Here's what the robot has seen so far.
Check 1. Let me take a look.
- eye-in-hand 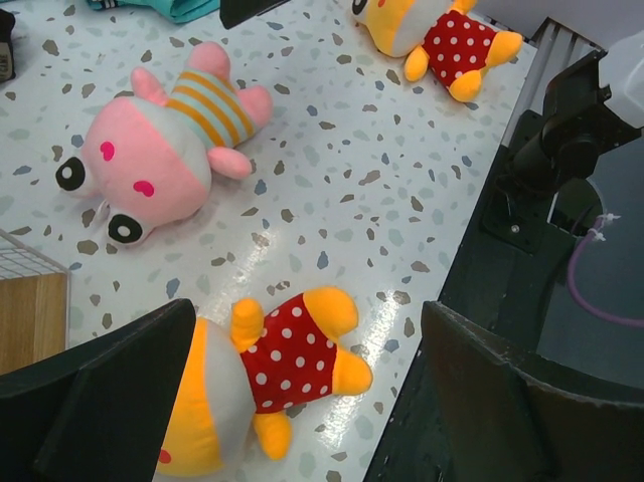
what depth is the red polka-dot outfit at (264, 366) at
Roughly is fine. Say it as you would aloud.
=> Two hundred eighty-nine millimetres
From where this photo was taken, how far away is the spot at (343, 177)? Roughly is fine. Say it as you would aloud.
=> Four hundred thirty-nine millimetres
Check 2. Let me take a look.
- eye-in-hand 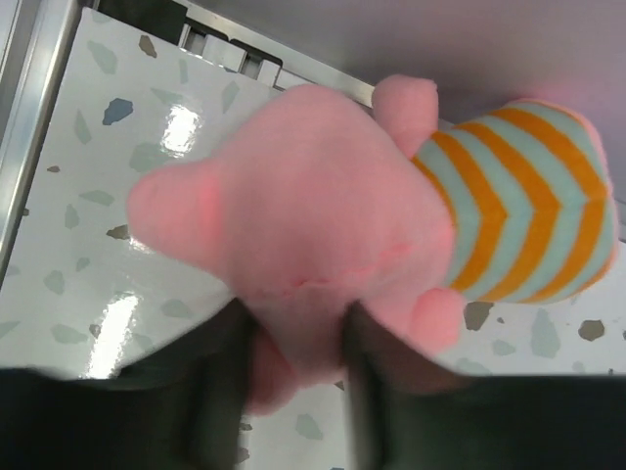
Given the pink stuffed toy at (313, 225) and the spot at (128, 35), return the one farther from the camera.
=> The spot at (128, 35)
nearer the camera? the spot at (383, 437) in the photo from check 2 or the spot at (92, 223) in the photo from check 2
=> The spot at (383, 437) in the photo from check 2
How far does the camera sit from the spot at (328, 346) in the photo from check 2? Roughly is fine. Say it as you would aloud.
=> One hundred twenty-eight millimetres
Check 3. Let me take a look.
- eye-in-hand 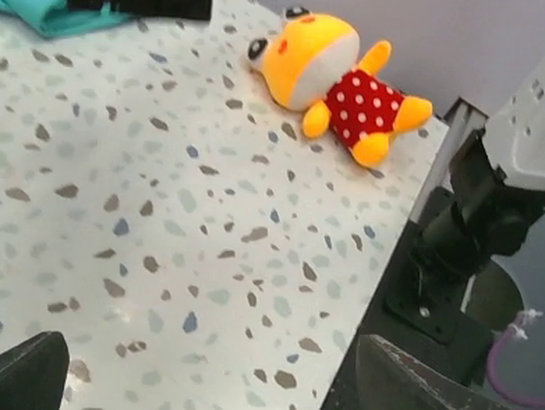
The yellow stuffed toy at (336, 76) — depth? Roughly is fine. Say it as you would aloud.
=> Six hundred seven millimetres
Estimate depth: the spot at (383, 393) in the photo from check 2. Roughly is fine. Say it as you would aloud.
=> Sixty-two millimetres
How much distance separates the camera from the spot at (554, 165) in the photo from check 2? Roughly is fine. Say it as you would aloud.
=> One hundred forty-eight millimetres
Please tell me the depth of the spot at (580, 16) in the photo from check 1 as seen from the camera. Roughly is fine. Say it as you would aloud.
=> Five hundred seventy-one millimetres
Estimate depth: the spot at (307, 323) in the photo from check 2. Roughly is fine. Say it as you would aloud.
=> One hundred twenty-four millimetres
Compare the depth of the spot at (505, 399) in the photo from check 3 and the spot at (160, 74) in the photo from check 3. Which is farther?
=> The spot at (160, 74) in the photo from check 3
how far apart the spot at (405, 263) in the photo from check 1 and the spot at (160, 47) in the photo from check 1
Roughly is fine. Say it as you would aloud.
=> Three hundred seventy-nine millimetres
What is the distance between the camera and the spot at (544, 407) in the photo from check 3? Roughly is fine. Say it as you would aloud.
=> Four hundred ninety-nine millimetres
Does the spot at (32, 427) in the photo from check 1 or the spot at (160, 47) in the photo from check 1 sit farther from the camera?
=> The spot at (160, 47) in the photo from check 1
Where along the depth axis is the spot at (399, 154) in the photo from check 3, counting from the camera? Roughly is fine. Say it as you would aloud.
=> Six hundred sixty-four millimetres
